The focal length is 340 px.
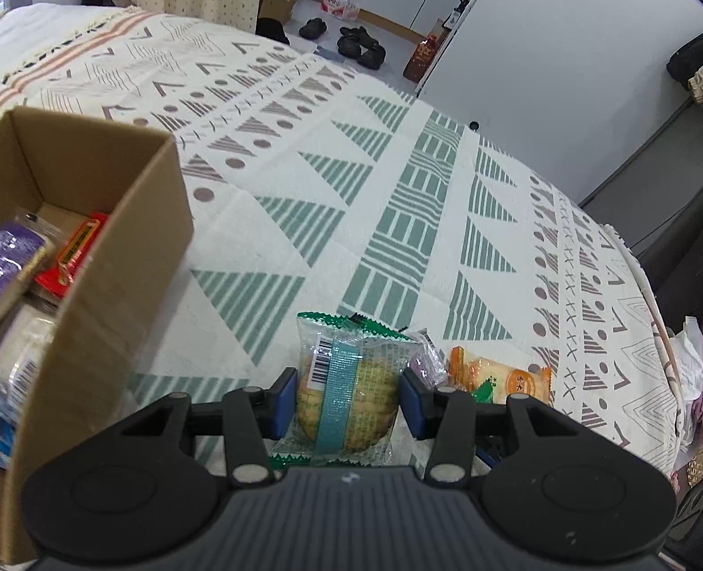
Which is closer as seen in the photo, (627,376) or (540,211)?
(627,376)

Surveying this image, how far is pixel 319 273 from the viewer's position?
242 millimetres

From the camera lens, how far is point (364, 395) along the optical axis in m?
0.131

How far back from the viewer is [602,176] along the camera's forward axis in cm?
117.1

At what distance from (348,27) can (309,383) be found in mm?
2366

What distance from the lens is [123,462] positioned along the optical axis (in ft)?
0.170

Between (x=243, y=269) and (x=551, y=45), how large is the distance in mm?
1420

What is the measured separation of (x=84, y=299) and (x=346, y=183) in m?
0.252

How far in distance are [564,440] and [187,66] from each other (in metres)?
0.513

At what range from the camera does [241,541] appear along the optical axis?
0.129 ft

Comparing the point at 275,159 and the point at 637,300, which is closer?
the point at 275,159

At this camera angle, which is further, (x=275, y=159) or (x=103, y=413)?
(x=275, y=159)

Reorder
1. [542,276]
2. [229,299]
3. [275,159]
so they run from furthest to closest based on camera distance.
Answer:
[542,276] → [275,159] → [229,299]

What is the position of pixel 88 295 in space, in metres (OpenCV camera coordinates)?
(-0.094, 0.003, 0.093)

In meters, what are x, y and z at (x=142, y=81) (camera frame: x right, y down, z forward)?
(-0.255, -0.252, 0.296)

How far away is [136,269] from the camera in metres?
0.126

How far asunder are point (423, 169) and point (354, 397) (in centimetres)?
29.8

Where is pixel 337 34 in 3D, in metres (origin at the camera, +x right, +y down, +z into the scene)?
(-0.078, -1.489, 1.586)

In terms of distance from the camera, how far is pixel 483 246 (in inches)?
12.78

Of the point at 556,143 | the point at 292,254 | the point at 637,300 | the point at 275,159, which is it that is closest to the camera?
the point at 292,254

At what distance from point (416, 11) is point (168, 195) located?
2.596 m

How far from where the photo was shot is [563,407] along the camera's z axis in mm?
263

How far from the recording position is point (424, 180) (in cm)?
34.7
